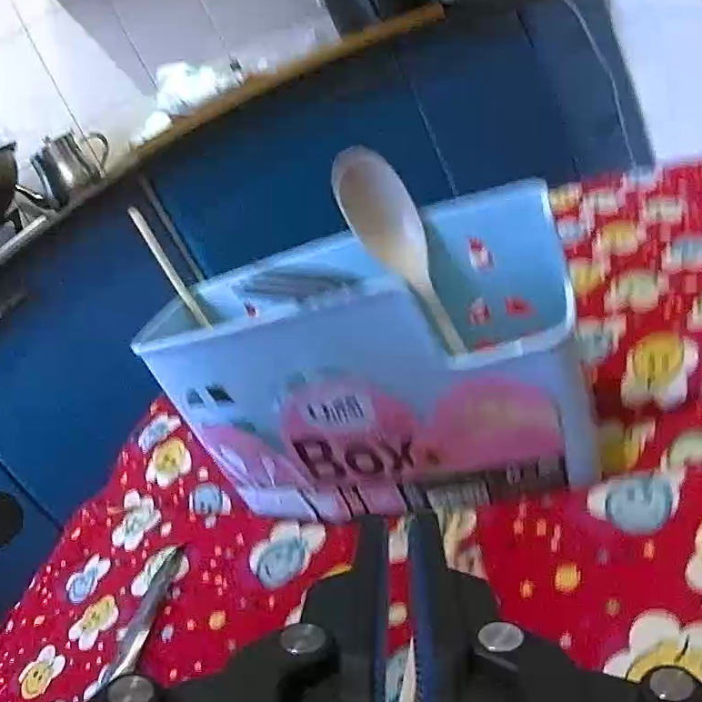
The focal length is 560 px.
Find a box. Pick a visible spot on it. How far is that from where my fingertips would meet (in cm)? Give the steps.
Where the fingertips would meet: pixel (394, 543), depth: about 12.9 cm
Box: pixel (388, 394), depth: about 20.9 cm
Ahead = object depth - fingertip depth = 20.9 - 12.9 = 8.0 cm
Right of the fingertips: about -0.2 cm
Down from the fingertips: about -3.5 cm
Straight-line distance = sqrt(ahead^2 + right^2 + down^2) = sqrt(8.0^2 + (-0.2)^2 + (-3.5)^2) = 8.7 cm
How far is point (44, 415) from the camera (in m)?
0.634
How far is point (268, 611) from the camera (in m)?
0.233
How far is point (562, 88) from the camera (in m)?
1.085
